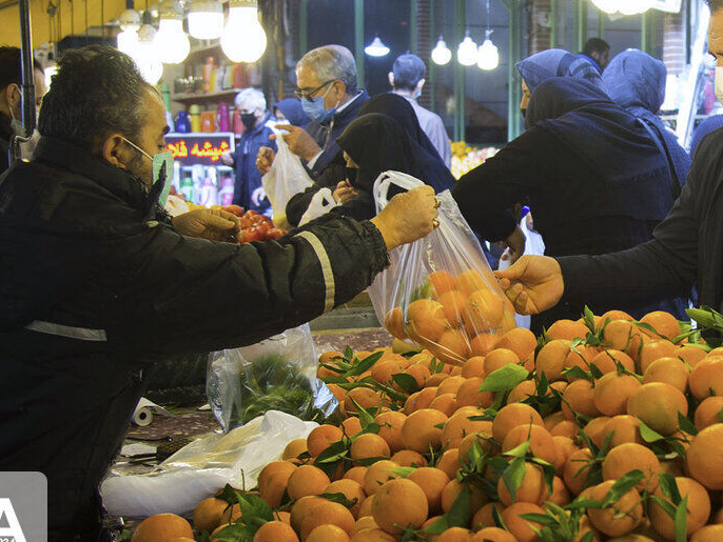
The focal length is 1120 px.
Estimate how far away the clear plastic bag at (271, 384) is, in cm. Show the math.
Edge pixels: (208, 401), (317, 368)
True size ~ 28.9 cm
Size in the image = sqrt((317 - 208)**2 + (401 - 368)**2) = 114 px
Distance from the camera = focal length * true size / size in the image = 1120 * 28.9 / 114 = 283.9 cm
